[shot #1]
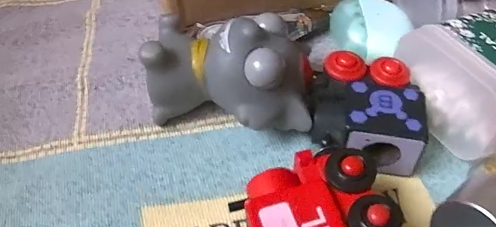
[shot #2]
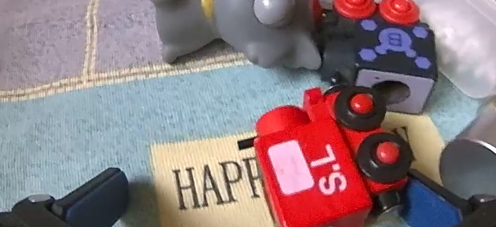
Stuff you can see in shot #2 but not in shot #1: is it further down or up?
down
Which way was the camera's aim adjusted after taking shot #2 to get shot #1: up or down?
up
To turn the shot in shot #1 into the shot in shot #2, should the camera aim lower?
yes
